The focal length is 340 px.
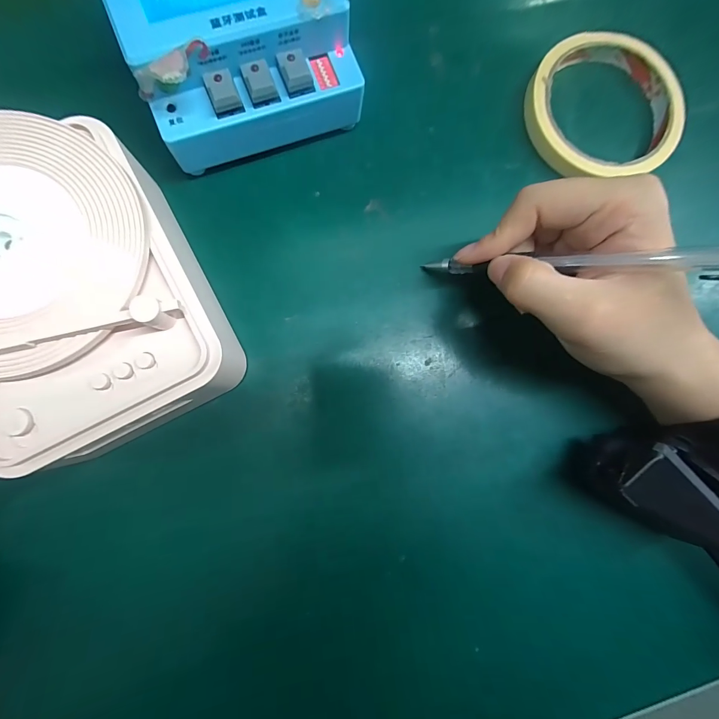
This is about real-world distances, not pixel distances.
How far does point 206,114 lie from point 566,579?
0.331 m

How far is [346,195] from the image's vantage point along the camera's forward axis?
0.202 metres

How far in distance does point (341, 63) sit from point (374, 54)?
0.048 meters

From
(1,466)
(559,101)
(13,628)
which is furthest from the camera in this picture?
(559,101)

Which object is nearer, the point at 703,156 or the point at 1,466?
the point at 1,466

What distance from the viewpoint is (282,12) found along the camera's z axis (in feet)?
0.490

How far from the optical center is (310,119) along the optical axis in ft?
0.588

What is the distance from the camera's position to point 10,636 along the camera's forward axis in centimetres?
18.0

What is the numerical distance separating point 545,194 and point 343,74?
116mm

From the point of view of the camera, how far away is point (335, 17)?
0.156m

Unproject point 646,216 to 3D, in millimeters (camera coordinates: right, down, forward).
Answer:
(106, -53, 126)

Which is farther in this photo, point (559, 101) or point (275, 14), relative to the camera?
point (559, 101)

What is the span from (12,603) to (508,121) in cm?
38.8

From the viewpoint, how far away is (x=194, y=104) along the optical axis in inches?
6.31

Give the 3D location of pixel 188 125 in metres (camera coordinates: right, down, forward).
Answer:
(-0.080, -0.109, 0.159)

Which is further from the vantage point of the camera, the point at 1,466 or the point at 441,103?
the point at 441,103

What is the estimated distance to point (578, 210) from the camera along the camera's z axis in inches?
5.28

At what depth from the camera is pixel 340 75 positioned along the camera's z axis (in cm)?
16.9

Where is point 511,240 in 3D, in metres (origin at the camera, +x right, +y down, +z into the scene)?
(0.066, -0.052, 0.149)

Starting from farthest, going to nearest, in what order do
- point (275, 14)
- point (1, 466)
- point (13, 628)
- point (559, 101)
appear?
point (559, 101) → point (13, 628) → point (275, 14) → point (1, 466)

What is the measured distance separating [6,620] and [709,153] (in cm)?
50.4

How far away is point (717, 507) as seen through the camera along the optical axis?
0.153m

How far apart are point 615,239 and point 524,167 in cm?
9.9
